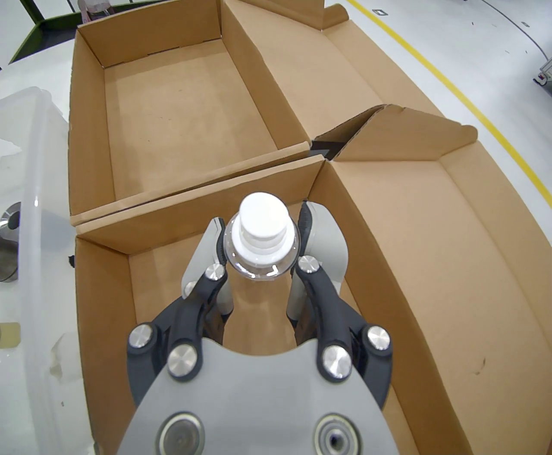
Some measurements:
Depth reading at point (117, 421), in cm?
approx. 12.4 cm
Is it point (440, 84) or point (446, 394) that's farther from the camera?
point (440, 84)
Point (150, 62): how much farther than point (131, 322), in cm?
approx. 13.8 cm
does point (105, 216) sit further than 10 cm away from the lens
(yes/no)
yes
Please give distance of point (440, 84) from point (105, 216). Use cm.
approx. 193.3 cm
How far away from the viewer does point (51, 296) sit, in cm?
approx. 19.8 cm
